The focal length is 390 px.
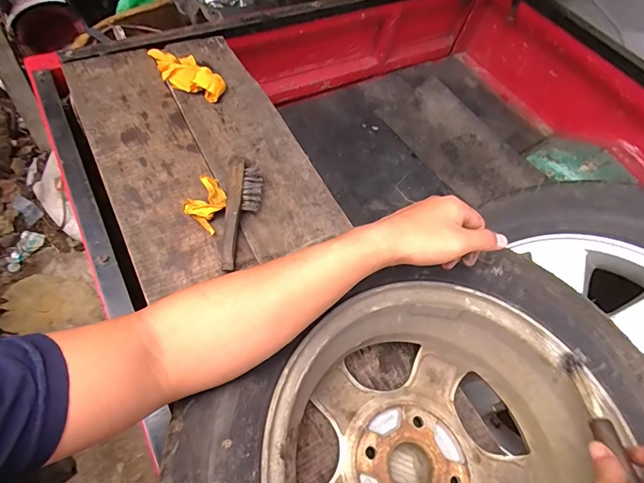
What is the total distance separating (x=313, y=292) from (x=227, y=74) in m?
0.592

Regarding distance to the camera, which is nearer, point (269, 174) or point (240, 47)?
point (269, 174)

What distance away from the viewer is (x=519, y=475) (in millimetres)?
485

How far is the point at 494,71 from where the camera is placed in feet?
4.836

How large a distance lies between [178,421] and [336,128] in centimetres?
102.5

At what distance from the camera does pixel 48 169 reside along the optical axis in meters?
1.354

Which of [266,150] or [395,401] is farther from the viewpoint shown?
[266,150]

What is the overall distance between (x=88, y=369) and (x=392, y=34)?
132.6 centimetres

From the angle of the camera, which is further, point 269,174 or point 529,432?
point 269,174

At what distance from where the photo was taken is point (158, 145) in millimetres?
651

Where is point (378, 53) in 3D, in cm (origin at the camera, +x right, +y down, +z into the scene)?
(18.0, -62.4, 132.4)

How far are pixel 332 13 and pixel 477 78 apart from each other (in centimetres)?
63.8

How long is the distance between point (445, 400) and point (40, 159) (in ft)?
5.178

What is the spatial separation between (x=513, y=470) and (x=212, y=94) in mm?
731

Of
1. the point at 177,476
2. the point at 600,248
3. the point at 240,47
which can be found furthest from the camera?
the point at 240,47

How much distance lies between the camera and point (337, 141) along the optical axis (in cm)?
119.1

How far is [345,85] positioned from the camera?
51.14 inches

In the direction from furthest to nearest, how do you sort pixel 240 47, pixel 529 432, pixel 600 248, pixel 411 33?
pixel 411 33
pixel 240 47
pixel 600 248
pixel 529 432

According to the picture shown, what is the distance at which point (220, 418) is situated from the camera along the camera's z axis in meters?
0.330

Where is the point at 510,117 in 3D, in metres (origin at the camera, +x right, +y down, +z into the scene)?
(0.606, -0.404, 1.347)

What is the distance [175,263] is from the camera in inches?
21.97

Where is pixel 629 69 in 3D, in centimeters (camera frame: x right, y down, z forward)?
(83.9, -47.4, 117.0)

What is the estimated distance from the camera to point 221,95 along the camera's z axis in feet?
2.391
